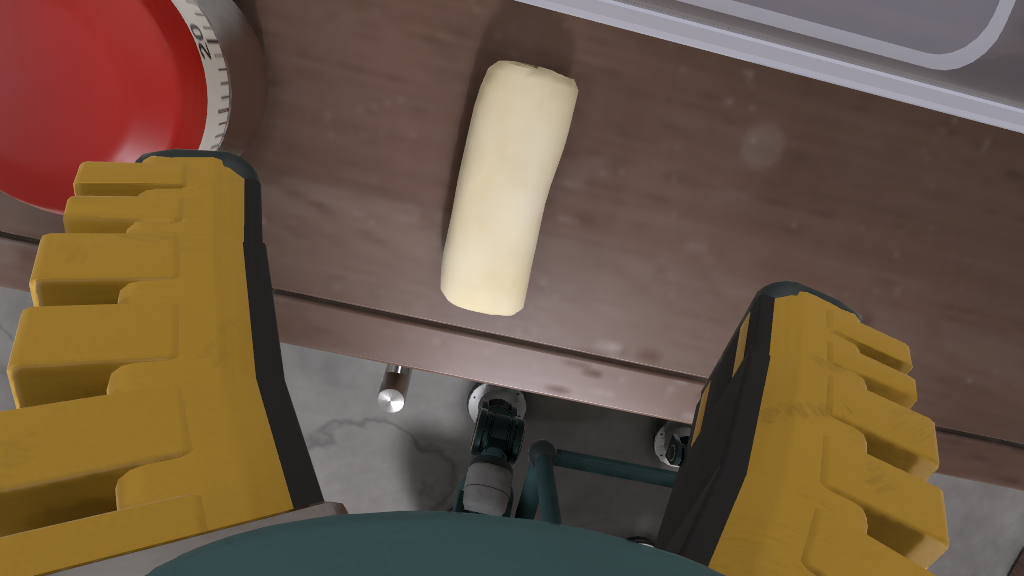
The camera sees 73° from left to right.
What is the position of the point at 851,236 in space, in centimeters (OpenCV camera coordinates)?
(11.2, -1.7, 22.8)

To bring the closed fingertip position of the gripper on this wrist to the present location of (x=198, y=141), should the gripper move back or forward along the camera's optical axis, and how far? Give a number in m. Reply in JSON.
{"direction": "forward", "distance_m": 0.043}

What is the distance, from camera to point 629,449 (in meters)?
1.179

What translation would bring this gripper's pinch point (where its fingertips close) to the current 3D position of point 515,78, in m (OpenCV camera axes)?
(0.003, -0.061, 0.068)

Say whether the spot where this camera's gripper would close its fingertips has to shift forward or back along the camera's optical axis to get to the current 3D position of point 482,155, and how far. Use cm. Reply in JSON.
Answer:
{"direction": "forward", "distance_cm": 7.4}

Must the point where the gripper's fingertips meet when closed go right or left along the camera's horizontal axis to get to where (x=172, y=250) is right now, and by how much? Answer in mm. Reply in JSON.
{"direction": "left", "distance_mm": 40}

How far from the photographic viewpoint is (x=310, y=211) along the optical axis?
0.719ft

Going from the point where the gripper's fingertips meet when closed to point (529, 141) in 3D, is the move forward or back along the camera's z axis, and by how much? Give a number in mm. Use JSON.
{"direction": "forward", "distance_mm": 73}

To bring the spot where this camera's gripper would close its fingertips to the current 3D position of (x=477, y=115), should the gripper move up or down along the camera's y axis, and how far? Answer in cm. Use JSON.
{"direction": "up", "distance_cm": 5.3}

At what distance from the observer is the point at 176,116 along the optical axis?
0.501 feet

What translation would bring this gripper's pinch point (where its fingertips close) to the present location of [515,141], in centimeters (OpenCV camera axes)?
(0.3, -4.5, 7.3)

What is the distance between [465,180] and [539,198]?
0.022 m

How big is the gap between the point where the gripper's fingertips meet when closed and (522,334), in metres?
0.118

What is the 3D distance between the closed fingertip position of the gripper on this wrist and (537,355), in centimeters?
12.4

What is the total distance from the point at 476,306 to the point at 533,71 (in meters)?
0.069

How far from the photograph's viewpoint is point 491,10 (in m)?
0.202

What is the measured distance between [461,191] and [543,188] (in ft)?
0.077

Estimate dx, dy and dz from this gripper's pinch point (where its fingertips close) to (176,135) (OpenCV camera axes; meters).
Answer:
(-0.073, -0.039, 0.036)

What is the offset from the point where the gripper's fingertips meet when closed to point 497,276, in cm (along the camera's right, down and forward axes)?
(-0.2, -0.8, 8.6)

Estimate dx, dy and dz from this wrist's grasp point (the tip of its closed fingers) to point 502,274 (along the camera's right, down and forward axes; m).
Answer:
(-0.001, -0.009, 0.086)
